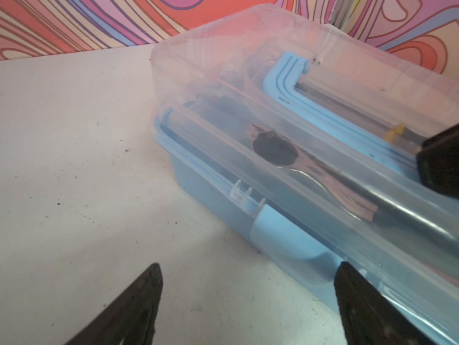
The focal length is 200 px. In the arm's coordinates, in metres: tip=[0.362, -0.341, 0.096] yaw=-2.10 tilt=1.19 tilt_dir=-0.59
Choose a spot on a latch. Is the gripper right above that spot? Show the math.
Latch: at (285, 236)
Going straight down, the gripper lands at: (228, 306)
Offset right in the picture ≈ 0.019 m
Offset up in the picture ≈ 0.016 m
Picture right, in the arm's axes = (cos(yaw), sin(yaw)) = (cos(-2.10), sin(-2.10)) = (-0.505, -0.863)
Picture up, in the arm's axes = (-sin(yaw), cos(yaw)) = (0.863, -0.505)
Move = offset right × picture right + offset up × picture up = 0.019 × (-0.505, -0.863) + 0.016 × (0.863, -0.505) = (0.004, -0.024) m
Target = tip + move = (0.362, -0.341) + (0.004, -0.024) = (0.366, -0.365) m
Distance to move = √(0.004² + (-0.024)²) = 0.024 m
Lined up (within 0.02 m)? 0.024 ≥ 0.02, so no
